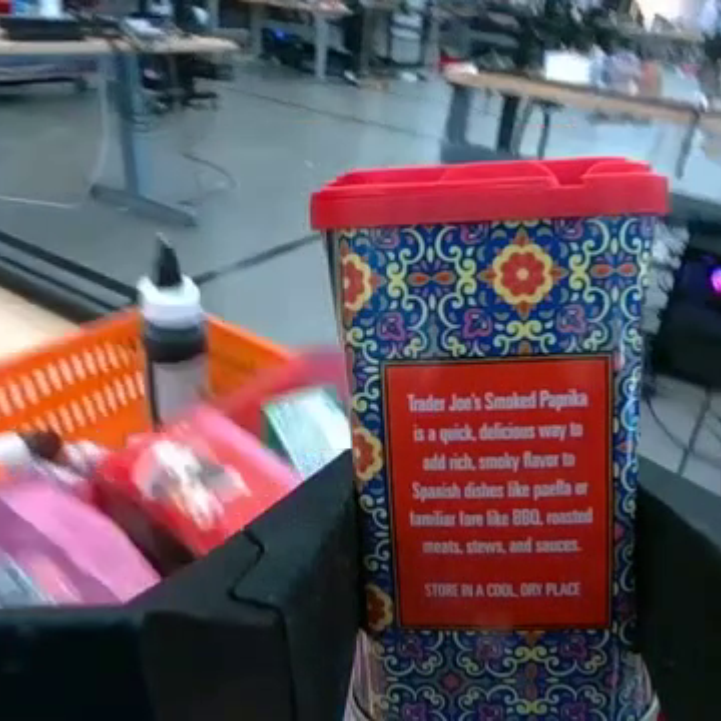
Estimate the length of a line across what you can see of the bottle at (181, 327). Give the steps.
Actual size ≈ 2.9 cm
Endpoints: (143, 331), (203, 326)
Size in the image = sqrt((203 - 143)^2 + (331 - 326)^2) = 60 px
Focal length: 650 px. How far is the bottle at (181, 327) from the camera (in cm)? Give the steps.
Depth = focal length * actual size / size in the image = 650 * 2.9 / 60 = 31.4 cm
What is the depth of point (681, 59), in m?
2.55
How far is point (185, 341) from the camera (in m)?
0.33
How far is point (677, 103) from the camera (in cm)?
235.3
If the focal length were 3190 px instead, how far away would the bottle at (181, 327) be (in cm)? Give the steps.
Depth = focal length * actual size / size in the image = 3190 * 2.9 / 60 = 154.2 cm
